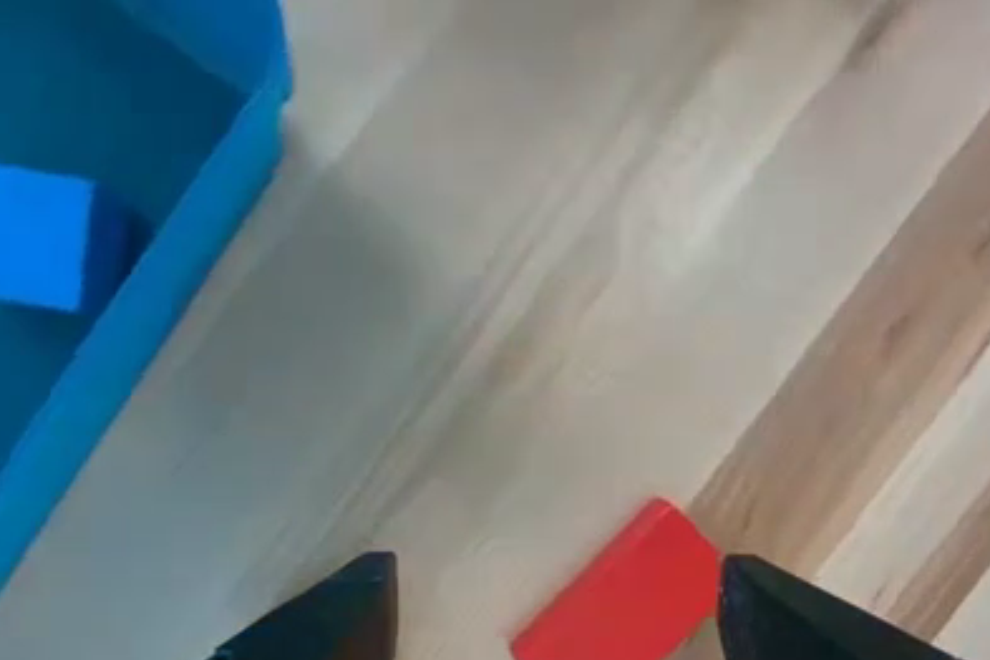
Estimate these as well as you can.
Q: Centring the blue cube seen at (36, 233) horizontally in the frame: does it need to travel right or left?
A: right
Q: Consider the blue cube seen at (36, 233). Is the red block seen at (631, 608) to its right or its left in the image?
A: right
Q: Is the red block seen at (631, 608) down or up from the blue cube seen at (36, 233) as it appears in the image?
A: down
